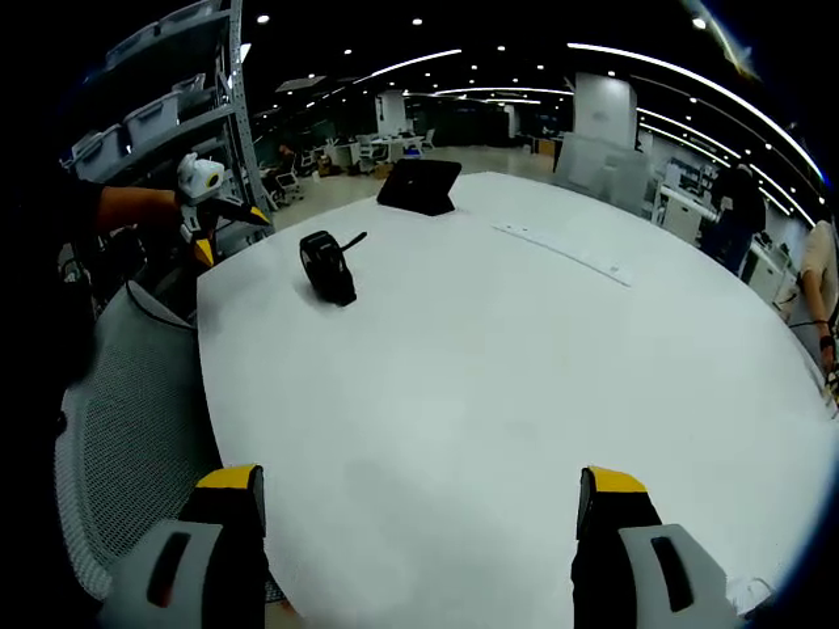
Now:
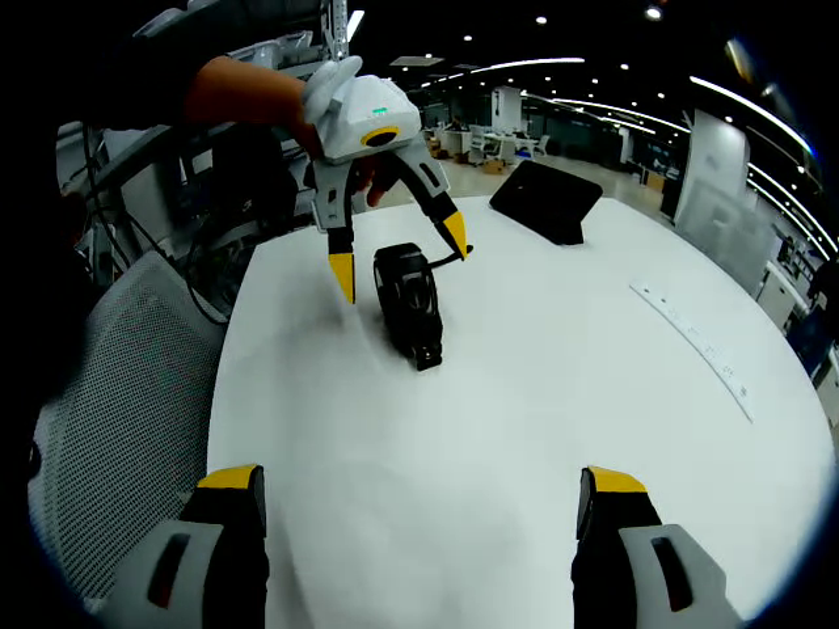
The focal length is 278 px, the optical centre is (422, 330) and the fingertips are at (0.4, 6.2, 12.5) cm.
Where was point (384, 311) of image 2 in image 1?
[312, 281]
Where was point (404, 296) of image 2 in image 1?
[323, 258]
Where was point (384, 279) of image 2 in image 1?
[310, 255]
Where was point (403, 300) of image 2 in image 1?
[323, 261]
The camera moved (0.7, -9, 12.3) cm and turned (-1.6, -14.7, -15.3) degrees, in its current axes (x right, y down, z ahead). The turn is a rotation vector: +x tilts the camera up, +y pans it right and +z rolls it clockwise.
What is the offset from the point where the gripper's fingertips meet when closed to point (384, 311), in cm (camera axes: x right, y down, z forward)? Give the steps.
In image 1: (312, 281)
Lens distortion: too large to triangulate
Estimated depth ~ 27.2 cm
Right of the camera = (x - centre x) * depth / focal length = (384 - 422) * 27.2 / 278 = -3.7 cm
Down from the camera = (y - centre y) * depth / focal length = (311 - 330) * 27.2 / 278 = -1.9 cm
Offset = (right, down, depth) - fingertips = (-3.7, -1.9, 27.2) - (0.4, 6.2, 12.5) = (-4.1, -8.1, 14.7) cm
Between the fingers? no
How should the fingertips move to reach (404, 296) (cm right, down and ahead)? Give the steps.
In image 1: (323, 258)
Lens distortion: too large to triangulate
Estimated depth ~ 24.1 cm
Right of the camera = (x - centre x) * depth / focal length = (404 - 422) * 24.1 / 278 = -1.6 cm
Down from the camera = (y - centre y) * depth / focal length = (296 - 330) * 24.1 / 278 = -2.9 cm
Offset = (right, down, depth) - fingertips = (-1.6, -2.9, 24.1) - (0.4, 6.2, 12.5) = (-2.0, -9.1, 11.6) cm
Between the fingers? no
